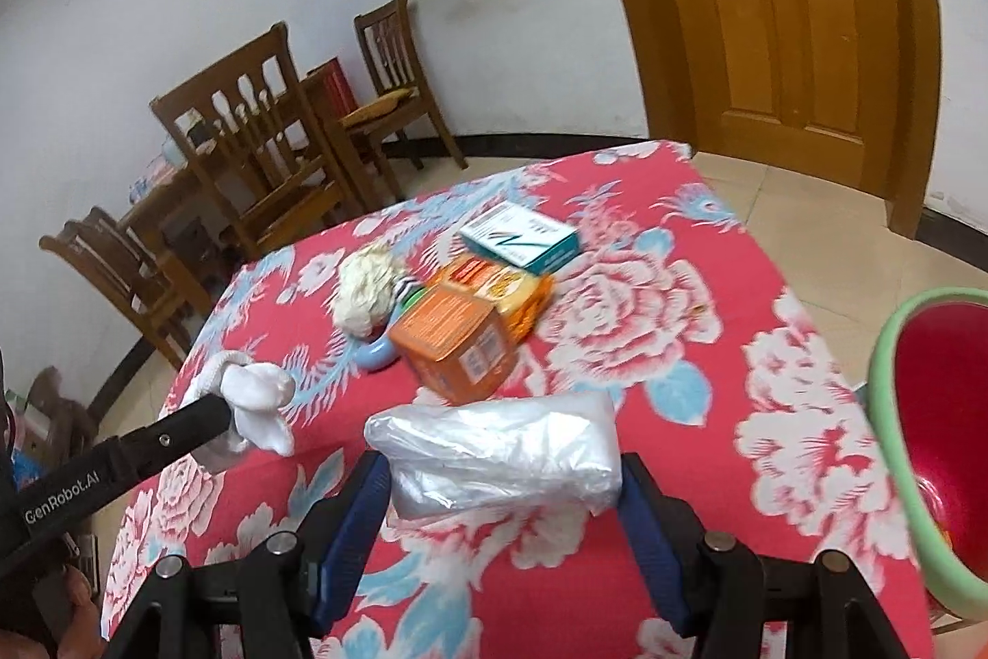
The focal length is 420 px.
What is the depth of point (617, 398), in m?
0.206
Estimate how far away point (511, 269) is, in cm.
26.8
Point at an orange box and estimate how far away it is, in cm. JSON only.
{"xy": [452, 337], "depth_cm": 20.5}
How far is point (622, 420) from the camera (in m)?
0.197
